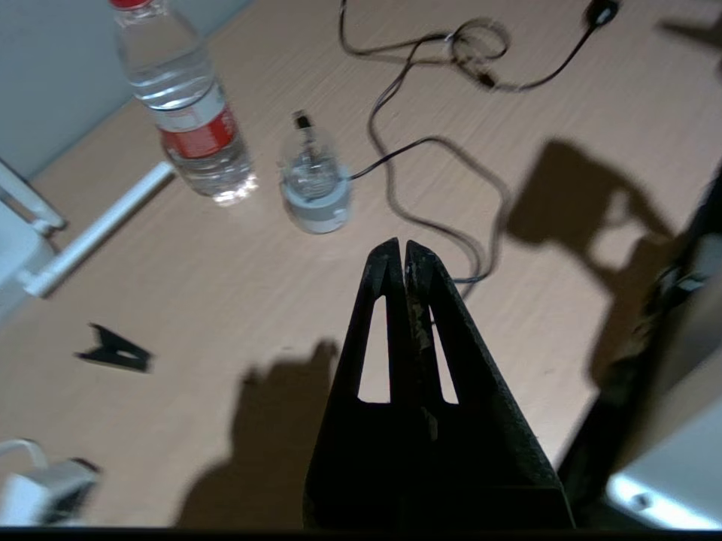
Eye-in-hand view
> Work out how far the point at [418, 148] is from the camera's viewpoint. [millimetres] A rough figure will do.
515 mm.
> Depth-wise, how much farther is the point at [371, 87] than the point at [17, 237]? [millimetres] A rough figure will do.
107 mm.
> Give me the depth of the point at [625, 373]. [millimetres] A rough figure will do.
384 mm.
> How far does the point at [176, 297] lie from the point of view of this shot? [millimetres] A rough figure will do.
444 mm.
